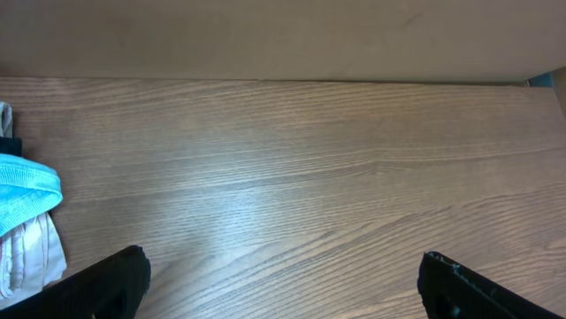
Question: Would the blue cloth at 30,182 remain out ahead of the end effector after it moves 3 inches forward?
Answer: yes

Question: The dark fabric at 11,144, relative to the gripper: left side or right side?
Answer: left

Question: The blue cloth at 30,182: left or right of the hand?
Answer: left

Question: Determine if the end effector, advanced 20 inches along its pointing direction, would still be short of the dark fabric at 11,144.
Answer: no

